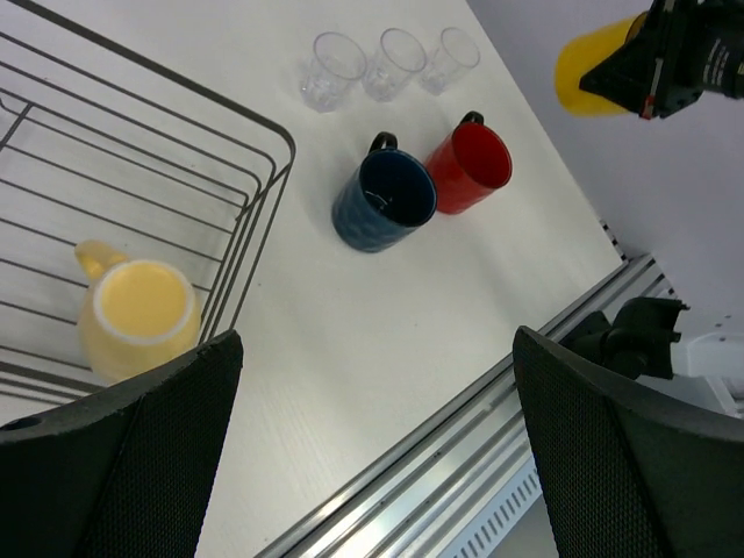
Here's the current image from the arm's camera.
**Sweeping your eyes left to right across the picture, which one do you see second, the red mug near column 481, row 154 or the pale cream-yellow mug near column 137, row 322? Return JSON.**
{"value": "the red mug"}

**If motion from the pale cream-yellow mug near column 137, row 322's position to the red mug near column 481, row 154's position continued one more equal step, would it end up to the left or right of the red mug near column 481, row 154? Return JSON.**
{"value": "right"}

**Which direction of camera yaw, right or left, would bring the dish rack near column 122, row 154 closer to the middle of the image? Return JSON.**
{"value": "left"}

